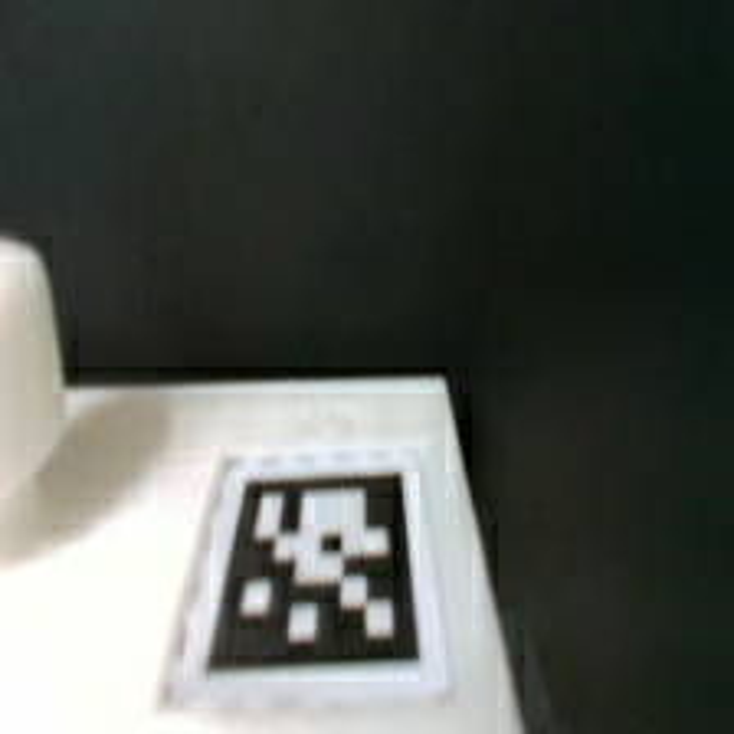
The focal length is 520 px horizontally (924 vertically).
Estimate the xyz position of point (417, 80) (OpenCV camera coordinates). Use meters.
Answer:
(0.008, -0.028, 0.091)

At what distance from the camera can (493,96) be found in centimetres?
9.2

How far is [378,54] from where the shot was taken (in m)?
0.091

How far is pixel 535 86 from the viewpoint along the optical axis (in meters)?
0.092

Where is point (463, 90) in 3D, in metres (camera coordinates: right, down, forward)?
(0.016, -0.027, 0.092)

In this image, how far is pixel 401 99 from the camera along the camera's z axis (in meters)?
0.092

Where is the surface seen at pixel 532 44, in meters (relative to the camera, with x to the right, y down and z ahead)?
(0.028, -0.031, 0.090)

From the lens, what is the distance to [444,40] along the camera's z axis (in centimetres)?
9.0

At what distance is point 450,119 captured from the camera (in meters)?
0.093

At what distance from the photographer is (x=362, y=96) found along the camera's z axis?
0.092 meters

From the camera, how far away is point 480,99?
0.092 m

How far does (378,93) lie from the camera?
9.2 cm
